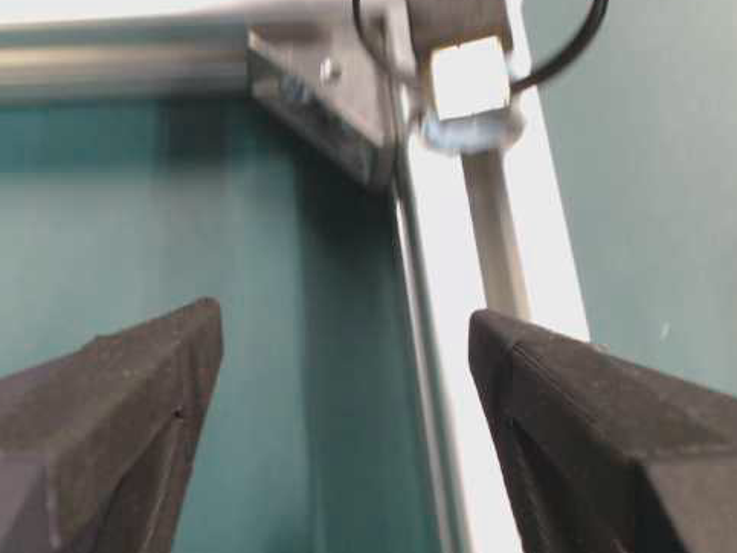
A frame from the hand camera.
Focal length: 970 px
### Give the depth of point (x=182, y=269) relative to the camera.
Approximately 0.210 meters

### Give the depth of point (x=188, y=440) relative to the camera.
Approximately 0.144 meters

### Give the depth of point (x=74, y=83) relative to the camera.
Approximately 0.215 meters

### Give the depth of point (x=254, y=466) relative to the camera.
Approximately 0.193 meters

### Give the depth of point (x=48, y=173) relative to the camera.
Approximately 0.216 meters

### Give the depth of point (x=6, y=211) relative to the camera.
Approximately 0.211 meters

